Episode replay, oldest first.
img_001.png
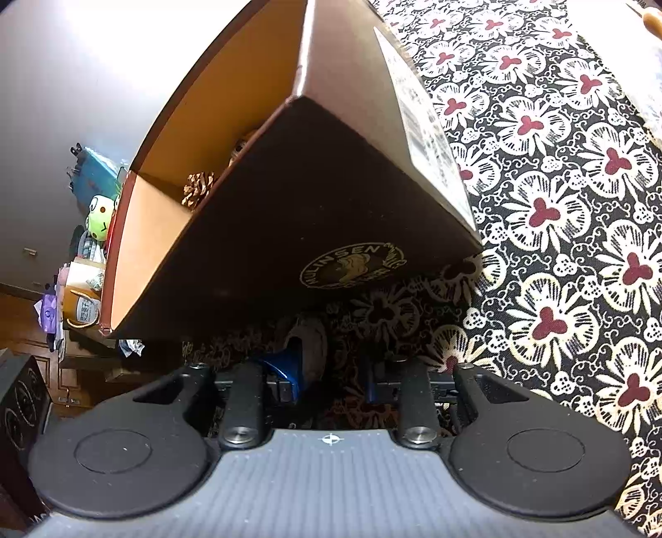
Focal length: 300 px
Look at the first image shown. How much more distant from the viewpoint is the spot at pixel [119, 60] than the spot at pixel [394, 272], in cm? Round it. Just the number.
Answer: 31
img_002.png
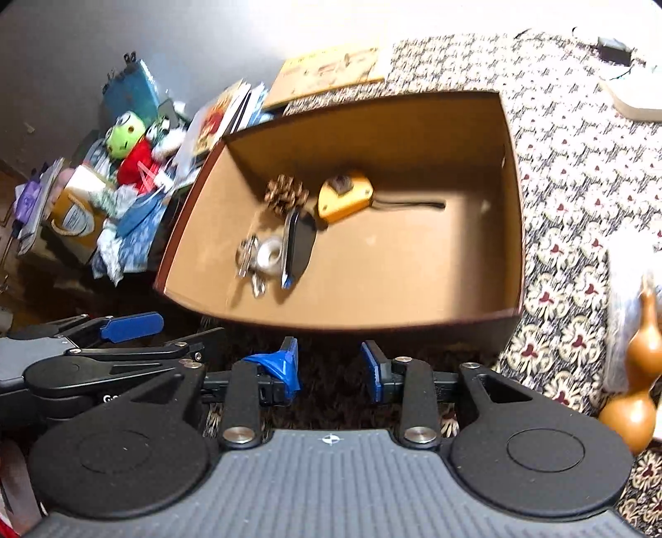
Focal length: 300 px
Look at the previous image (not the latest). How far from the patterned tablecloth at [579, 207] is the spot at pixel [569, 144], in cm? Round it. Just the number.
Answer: 3
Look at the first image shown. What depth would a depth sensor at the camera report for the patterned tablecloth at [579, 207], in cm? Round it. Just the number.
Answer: 10
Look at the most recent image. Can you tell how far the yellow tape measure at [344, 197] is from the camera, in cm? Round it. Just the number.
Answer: 34
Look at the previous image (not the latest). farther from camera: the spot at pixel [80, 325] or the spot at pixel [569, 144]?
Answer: spot at pixel [80, 325]
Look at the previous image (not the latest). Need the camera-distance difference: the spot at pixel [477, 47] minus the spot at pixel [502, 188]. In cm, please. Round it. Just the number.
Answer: 2
